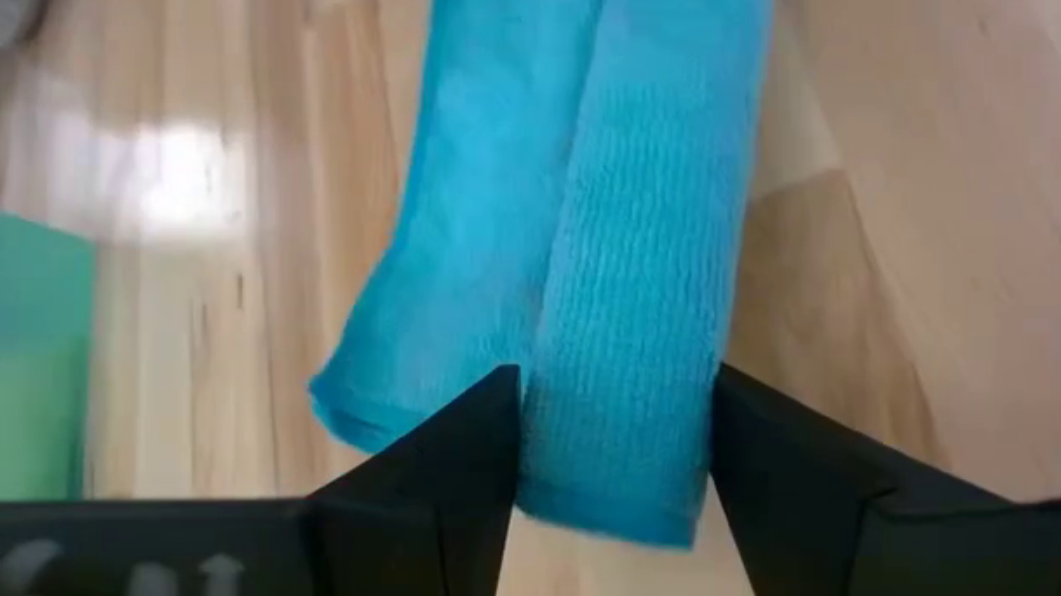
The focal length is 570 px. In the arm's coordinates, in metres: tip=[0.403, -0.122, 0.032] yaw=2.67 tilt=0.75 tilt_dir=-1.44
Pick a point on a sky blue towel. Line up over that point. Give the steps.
Sky blue towel: at (584, 232)
Where the gripper would land: (605, 388)
Gap right in the image ≈ 0.001 m
Gap up in the image ≈ 0.029 m
Image right, in the arm's axes = (cos(yaw), sin(yaw)) = (cos(2.67), sin(2.67)) = (-0.891, 0.454)
Image up, in the arm's axes = (-sin(yaw), cos(yaw)) = (-0.454, -0.891)
Move = gap right · image right + gap up · image up = 0.001 · (-0.891, 0.454) + 0.029 · (-0.454, -0.891) = (-0.014, -0.025) m
Target = tip + move = (0.403, -0.122) + (-0.014, -0.025) = (0.389, -0.147) m
Length of the move = √((-0.014)² + (-0.025)²) = 0.029 m
Lined up before the move (within 0.02 m)? 0.029 ≥ 0.02, so no
